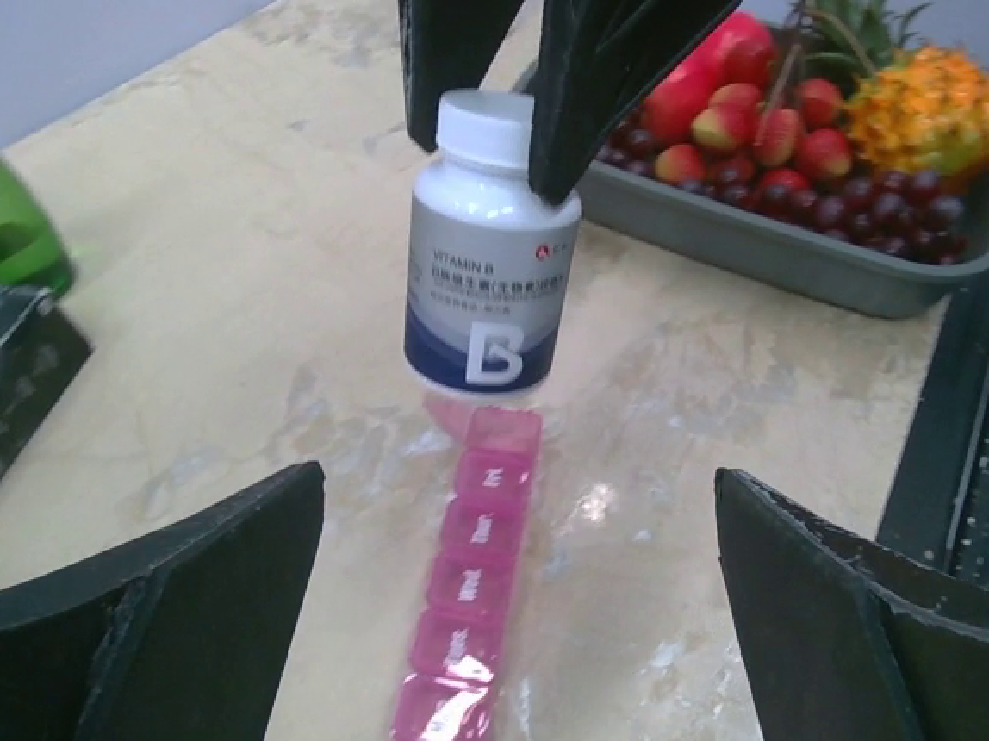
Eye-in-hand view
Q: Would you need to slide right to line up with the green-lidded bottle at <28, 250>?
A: no
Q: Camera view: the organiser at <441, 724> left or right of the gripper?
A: left
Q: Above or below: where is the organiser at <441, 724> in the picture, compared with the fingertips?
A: below
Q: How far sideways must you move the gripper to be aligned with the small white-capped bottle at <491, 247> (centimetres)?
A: 0.8 centimetres left
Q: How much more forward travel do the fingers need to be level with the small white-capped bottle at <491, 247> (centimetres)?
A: 6.7 centimetres
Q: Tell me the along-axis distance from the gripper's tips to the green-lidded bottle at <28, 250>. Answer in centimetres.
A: 25.7 centimetres
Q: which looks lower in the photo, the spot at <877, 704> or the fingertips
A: the spot at <877, 704>
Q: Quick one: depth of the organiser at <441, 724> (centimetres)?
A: 27.8 centimetres
